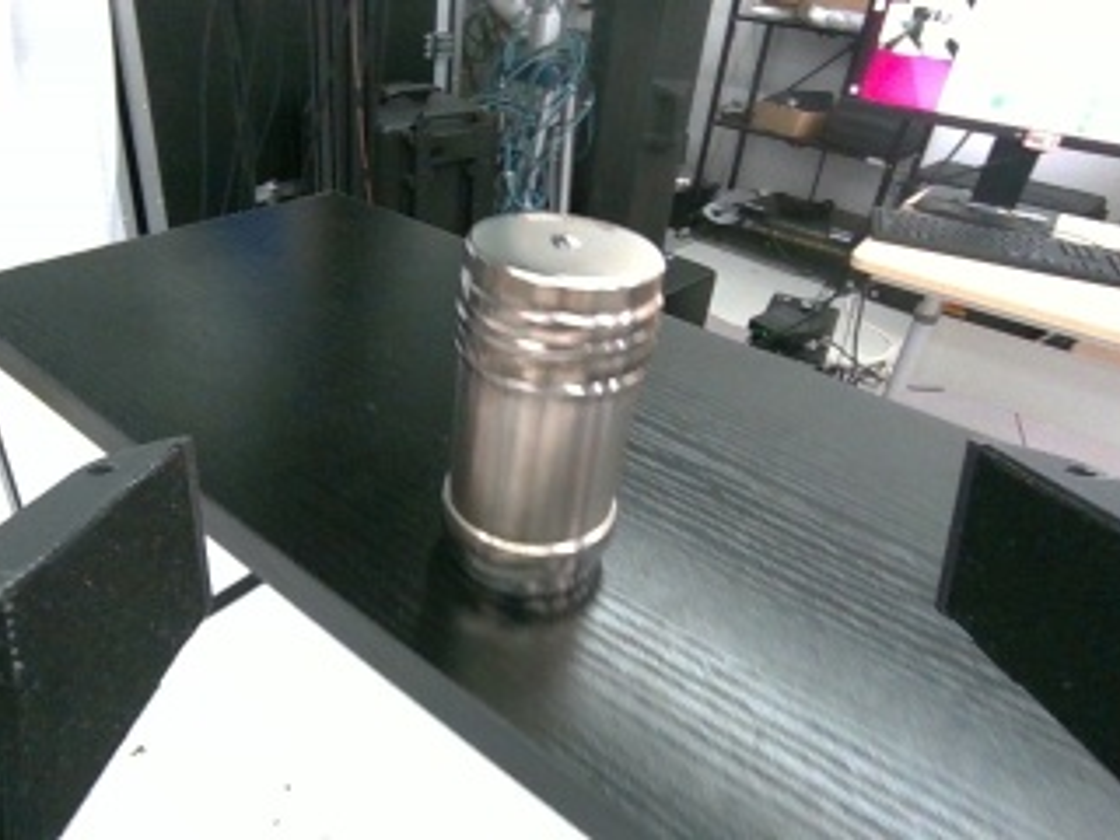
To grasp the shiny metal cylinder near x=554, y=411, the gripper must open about 3.7 cm.
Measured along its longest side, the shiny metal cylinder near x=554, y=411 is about 9.0 cm.
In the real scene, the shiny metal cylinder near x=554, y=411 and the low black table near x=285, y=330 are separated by 16.0 cm, point to point.
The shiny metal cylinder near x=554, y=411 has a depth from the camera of 15.0 cm.
